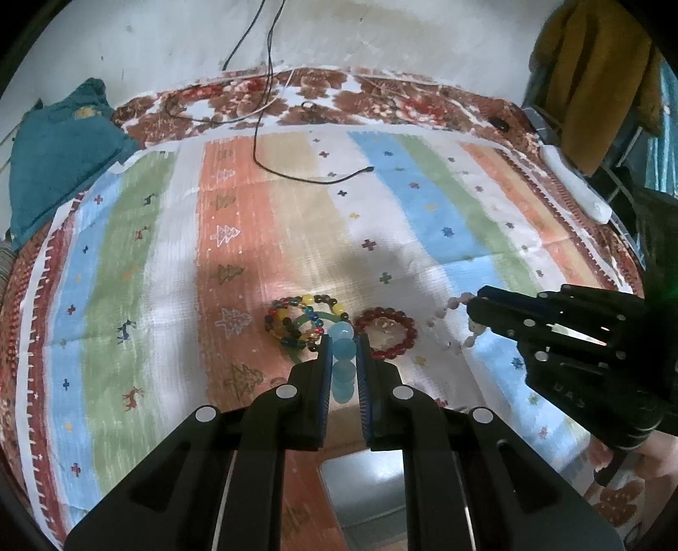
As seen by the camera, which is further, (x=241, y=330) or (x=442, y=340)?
(x=442, y=340)

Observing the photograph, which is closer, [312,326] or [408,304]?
[312,326]

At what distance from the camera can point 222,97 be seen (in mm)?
530

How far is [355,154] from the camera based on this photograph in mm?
477

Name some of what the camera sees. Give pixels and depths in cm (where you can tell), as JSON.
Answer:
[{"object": "black cable", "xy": [299, 179]}, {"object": "striped cloth", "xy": [403, 203], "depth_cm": 41.4}, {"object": "dark red bead bracelet", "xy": [385, 333]}, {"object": "teal cloth", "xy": [59, 153]}, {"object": "pale blue bead bracelet", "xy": [342, 365]}, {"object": "metal tray", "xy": [364, 496], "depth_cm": 18.4}]

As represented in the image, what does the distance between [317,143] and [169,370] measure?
0.47 meters

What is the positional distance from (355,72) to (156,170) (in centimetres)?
68.2

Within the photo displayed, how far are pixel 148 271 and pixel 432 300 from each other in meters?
0.37

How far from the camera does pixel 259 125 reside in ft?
1.63

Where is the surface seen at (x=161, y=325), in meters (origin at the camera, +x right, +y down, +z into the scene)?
(-0.206, 0.052, 0.239)

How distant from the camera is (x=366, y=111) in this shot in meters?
0.61

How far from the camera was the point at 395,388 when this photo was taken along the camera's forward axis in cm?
7.8

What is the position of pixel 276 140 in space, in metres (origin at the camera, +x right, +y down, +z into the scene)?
(-0.138, -0.285, 0.465)

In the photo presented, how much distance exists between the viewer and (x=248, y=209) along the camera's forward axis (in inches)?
13.98

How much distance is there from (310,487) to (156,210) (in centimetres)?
42.8

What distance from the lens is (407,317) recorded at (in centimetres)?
30.2

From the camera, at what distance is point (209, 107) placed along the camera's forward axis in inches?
19.79

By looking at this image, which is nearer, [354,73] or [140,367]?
[140,367]
